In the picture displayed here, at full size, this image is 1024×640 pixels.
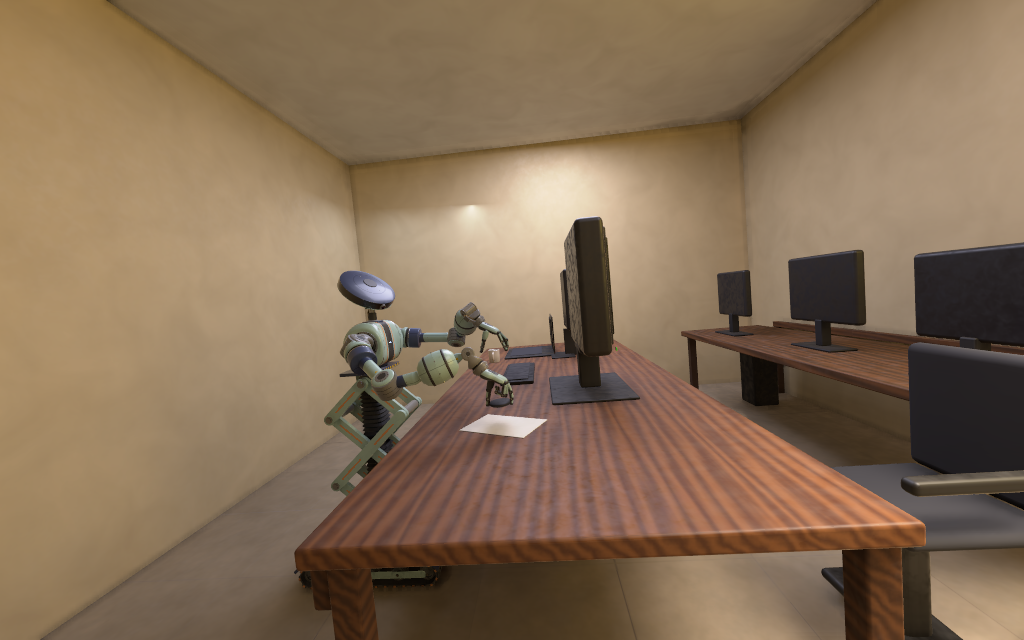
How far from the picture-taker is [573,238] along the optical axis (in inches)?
65.28

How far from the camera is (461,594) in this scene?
1.646m

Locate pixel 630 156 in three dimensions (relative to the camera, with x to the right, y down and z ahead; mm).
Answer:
(1371, -1892, 4508)

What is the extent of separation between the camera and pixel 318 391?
12.182ft

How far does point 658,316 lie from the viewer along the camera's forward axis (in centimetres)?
460.3

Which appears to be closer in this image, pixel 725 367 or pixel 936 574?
pixel 936 574

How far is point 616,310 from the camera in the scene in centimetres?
463.2

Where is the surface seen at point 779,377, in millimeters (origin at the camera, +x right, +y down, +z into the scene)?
(2741, 589, 3992)

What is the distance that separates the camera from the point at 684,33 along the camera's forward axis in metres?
2.795

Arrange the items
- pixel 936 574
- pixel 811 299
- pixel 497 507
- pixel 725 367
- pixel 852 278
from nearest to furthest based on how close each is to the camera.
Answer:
pixel 497 507
pixel 936 574
pixel 852 278
pixel 811 299
pixel 725 367

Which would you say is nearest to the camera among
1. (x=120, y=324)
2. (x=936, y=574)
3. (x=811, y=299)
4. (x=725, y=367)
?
(x=936, y=574)

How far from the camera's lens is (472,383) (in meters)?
2.318

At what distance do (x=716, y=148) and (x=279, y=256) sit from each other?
467.1 cm

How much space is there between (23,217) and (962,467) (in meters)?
3.627

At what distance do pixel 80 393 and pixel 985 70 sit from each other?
4805 mm

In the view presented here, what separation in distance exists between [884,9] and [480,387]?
3618mm

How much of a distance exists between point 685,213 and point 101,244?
4878 mm

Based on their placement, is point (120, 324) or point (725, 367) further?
point (725, 367)

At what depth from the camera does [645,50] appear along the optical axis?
116.37 inches

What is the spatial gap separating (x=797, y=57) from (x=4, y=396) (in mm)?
5334

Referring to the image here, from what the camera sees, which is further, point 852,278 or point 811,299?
point 811,299

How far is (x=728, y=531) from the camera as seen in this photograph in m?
0.759

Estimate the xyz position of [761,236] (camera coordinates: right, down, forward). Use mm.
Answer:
(2686, -899, 4195)
